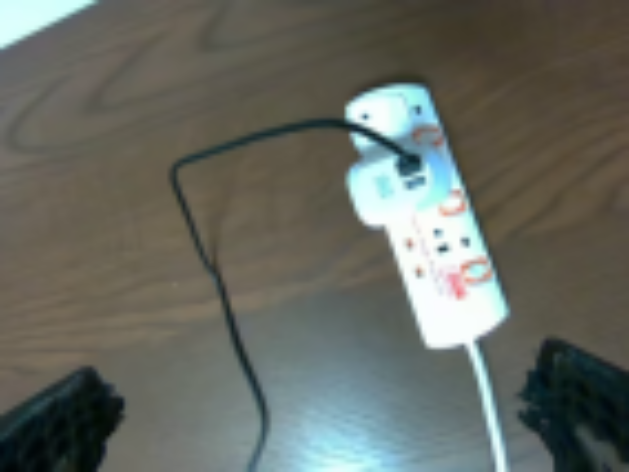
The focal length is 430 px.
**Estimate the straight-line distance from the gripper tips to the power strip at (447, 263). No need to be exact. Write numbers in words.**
Twenty-four centimetres

